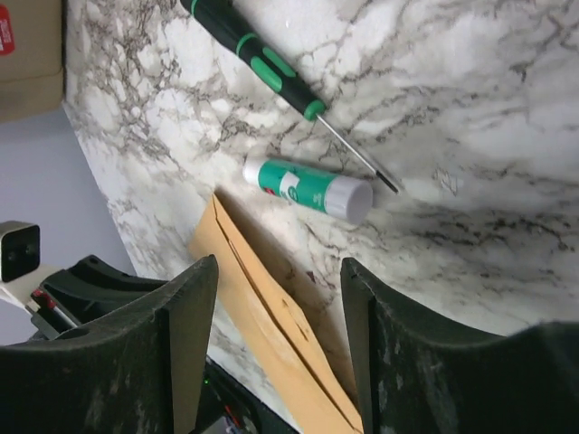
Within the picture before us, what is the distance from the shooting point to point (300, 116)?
0.175m

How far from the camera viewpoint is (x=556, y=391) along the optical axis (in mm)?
32

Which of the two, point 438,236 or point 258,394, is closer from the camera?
point 438,236

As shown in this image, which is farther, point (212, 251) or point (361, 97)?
point (212, 251)

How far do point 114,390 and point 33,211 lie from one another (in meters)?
0.660

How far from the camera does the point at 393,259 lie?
0.167 m

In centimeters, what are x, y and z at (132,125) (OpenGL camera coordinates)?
(-16.2, 9.6, -35.7)

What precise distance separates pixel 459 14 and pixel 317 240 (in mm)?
129

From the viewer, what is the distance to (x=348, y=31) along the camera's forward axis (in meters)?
0.136

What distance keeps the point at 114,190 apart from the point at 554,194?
54.5 cm

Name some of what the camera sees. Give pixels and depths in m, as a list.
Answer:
- green-handled screwdriver [262,59]: 0.161 m
- green-and-white glue stick [308,188]: 0.164 m

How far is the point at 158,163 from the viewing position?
342 millimetres

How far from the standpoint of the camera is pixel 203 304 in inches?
4.90

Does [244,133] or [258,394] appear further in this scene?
[258,394]

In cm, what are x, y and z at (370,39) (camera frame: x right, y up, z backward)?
(2.9, 6.7, -13.1)

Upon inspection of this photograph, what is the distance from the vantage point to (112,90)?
0.359m

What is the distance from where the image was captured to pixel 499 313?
0.137 m

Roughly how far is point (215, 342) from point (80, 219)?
373 mm
